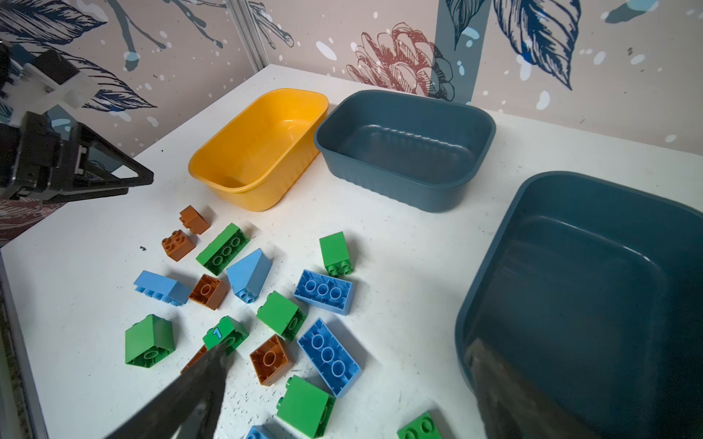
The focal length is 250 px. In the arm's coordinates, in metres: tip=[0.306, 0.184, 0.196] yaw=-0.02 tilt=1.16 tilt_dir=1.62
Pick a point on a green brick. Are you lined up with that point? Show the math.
Green brick: at (230, 241)
Spot straight below the gripper: (379, 401)
Offset right in the picture ~ -0.193 m
Offset up in the picture ~ 0.176 m
Picture right, in the arm's axes = (cos(yaw), sin(yaw)) = (cos(-0.02), sin(-0.02)) = (1.000, -0.020)
Picture up, in the arm's axes = (-sin(yaw), cos(yaw)) = (0.020, 1.000)
Move = offset right * picture right + offset up * picture up = -0.193 * (1.000, -0.020) + 0.176 * (0.020, 1.000) = (-0.189, 0.180) m
Target = tip + move = (0.306, 0.184) + (-0.189, 0.180) = (0.117, 0.364) m
Length of the move = sqrt((-0.189)**2 + 0.180**2) = 0.261 m
Lined up (within 0.02 m)? 0.261 >= 0.02, so no
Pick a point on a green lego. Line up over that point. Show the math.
Green lego: at (150, 345)
Spot straight below the gripper: (379, 401)
Offset right in the picture ~ -0.246 m
Offset up in the picture ~ 0.051 m
Picture right, in the arm's axes = (cos(yaw), sin(yaw)) = (cos(-0.02), sin(-0.02)) = (1.000, -0.020)
Picture up, in the arm's axes = (-sin(yaw), cos(yaw)) = (0.020, 1.000)
Move = offset right * picture right + offset up * picture up = -0.246 * (1.000, -0.020) + 0.051 * (0.020, 1.000) = (-0.245, 0.056) m
Target = tip + move = (0.306, 0.184) + (-0.245, 0.056) = (0.061, 0.240) m
Length of the move = sqrt((-0.245)**2 + 0.056**2) = 0.251 m
Already lined up (within 0.02 m)? 0.251 >= 0.02, so no
